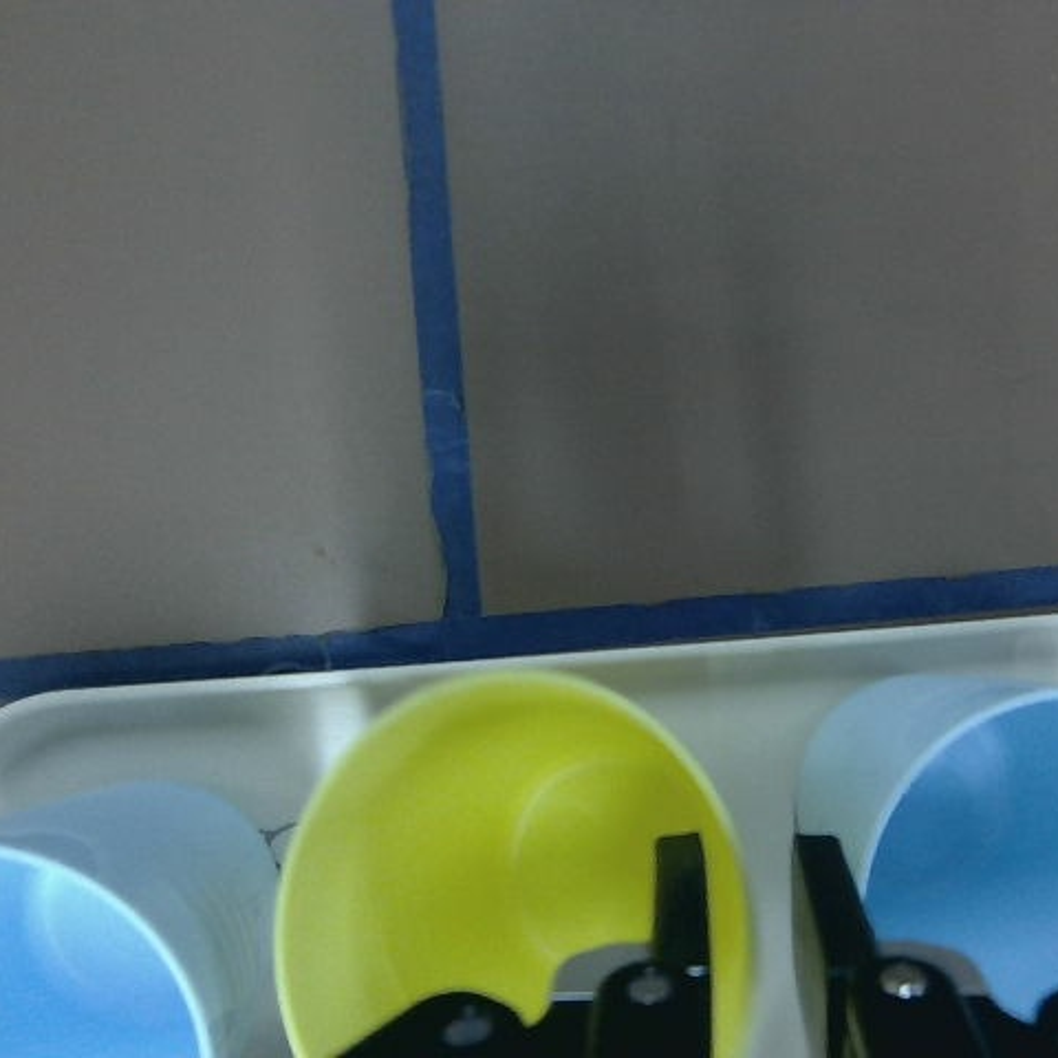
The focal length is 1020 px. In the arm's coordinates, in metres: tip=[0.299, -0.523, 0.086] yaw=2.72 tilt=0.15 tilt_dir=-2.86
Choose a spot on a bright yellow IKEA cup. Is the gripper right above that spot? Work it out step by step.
Bright yellow IKEA cup: at (488, 884)
Going straight down, the gripper lands at: (740, 884)
Gap right in the image ≈ -0.044 m
Gap up in the image ≈ -0.014 m
Image right, in the arm's axes = (cos(yaw), sin(yaw)) = (cos(2.72), sin(2.72)) = (-0.912, 0.409)
Image up, in the arm's axes = (-sin(yaw), cos(yaw)) = (-0.409, -0.912)
Move = gap right * image right + gap up * image up = -0.044 * (-0.912, 0.409) + (-0.014) * (-0.409, -0.912) = (0.046, -0.005) m
Target = tip + move = (0.299, -0.523) + (0.046, -0.005) = (0.345, -0.528) m
Distance to move = sqrt(0.046^2 + (-0.005)^2) = 0.046 m
Lined up (within 0.02 m)? 0.046 >= 0.02, so no
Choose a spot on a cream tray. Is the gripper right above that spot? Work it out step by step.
Cream tray: at (622, 675)
Going straight down, the gripper lands at: (740, 884)
Gap right in the image ≈ -0.014 m
Gap up in the image ≈ 0.023 m
Image right, in the arm's axes = (cos(yaw), sin(yaw)) = (cos(2.72), sin(2.72)) = (-0.912, 0.409)
Image up, in the arm's axes = (-sin(yaw), cos(yaw)) = (-0.409, -0.912)
Move = gap right * image right + gap up * image up = -0.014 * (-0.912, 0.409) + 0.023 * (-0.409, -0.912) = (0.003, -0.027) m
Target = tip + move = (0.299, -0.523) + (0.003, -0.027) = (0.302, -0.550) m
Distance to move = sqrt(0.003^2 + (-0.027)^2) = 0.027 m
Lined up (within 0.02 m)? 0.027 >= 0.02, so no
